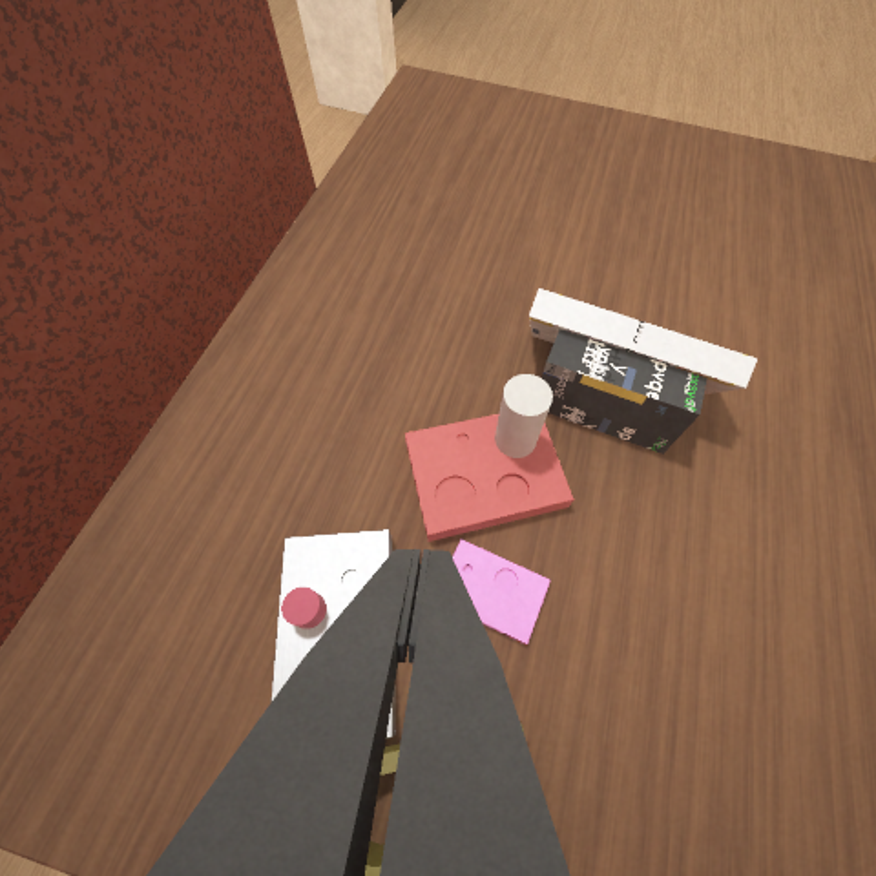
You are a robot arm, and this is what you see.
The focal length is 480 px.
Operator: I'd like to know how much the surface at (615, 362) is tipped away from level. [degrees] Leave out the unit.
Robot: 0
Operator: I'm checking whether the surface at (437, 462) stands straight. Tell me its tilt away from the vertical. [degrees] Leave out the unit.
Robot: 90
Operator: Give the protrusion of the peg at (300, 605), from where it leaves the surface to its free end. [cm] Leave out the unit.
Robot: 2
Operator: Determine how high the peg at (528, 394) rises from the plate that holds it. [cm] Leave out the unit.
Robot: 7
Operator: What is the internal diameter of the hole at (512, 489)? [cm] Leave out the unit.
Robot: 3
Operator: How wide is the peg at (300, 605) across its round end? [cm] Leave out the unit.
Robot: 2
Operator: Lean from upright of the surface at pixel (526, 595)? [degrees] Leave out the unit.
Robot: 89
